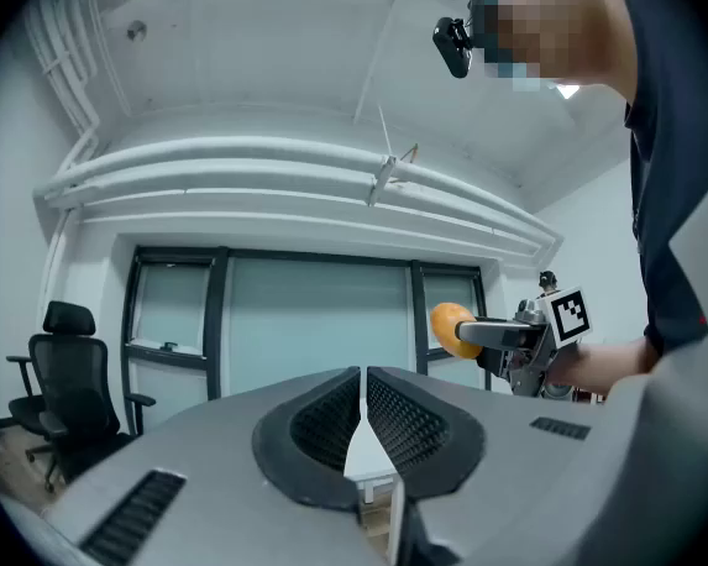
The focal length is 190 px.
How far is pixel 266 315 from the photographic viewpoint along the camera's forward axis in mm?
1460

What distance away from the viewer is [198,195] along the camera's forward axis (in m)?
1.067

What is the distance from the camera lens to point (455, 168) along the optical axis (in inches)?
72.06

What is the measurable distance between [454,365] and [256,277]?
7.143ft

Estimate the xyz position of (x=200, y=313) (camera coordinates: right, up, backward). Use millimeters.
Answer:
(-1264, -257, -1299)

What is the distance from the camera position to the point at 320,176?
3.397 feet

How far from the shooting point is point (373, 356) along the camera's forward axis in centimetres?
162.1

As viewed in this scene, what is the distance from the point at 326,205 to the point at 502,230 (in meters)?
1.782

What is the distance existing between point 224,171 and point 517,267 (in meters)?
3.197

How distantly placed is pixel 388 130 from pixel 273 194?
1518 millimetres

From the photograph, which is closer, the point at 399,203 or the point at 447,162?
the point at 399,203

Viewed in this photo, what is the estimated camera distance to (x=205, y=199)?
110.6cm

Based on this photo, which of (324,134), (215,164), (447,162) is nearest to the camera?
(215,164)

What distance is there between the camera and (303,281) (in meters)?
1.604

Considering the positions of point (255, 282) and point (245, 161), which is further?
point (255, 282)

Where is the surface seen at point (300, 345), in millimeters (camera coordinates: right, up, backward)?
(-441, -518, -1484)

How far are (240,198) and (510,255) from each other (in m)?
3.018

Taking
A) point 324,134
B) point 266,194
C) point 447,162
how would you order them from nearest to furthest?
point 266,194
point 324,134
point 447,162

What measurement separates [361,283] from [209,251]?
4.543ft

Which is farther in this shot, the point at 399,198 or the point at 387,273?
the point at 387,273

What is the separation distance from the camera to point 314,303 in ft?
5.220

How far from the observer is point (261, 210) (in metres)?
1.288

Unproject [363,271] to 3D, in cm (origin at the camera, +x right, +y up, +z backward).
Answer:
(9.5, 11.3, -177.6)
